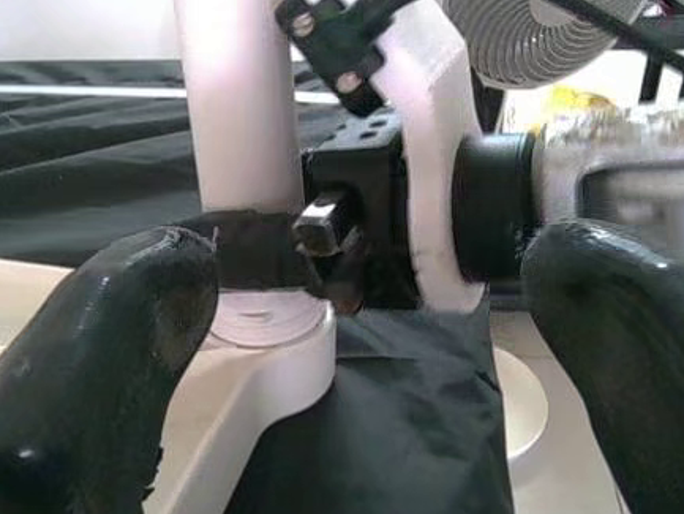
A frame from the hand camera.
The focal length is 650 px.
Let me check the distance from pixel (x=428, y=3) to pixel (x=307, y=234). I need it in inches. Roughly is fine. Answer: about 3 in
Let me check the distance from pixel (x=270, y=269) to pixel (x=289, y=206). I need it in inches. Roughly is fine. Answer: about 1 in
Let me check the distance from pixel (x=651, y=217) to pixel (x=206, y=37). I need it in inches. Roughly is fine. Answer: about 6 in
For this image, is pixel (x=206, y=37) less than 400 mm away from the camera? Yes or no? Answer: yes
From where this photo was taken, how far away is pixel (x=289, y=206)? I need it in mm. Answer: about 231 mm
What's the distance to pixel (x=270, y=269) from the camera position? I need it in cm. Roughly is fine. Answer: about 22 cm
